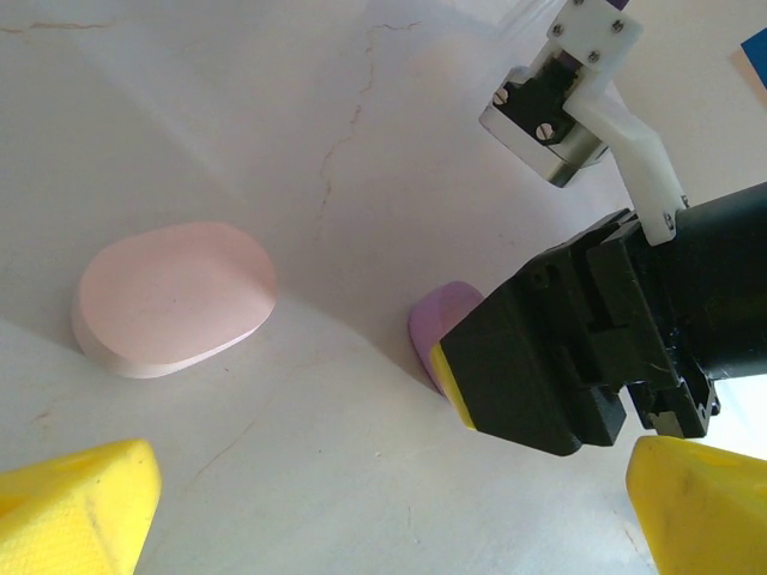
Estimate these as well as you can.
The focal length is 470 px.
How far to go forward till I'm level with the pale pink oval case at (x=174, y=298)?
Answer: 5 cm
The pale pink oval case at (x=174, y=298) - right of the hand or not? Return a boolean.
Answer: False
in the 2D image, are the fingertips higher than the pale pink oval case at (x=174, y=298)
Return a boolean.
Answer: False
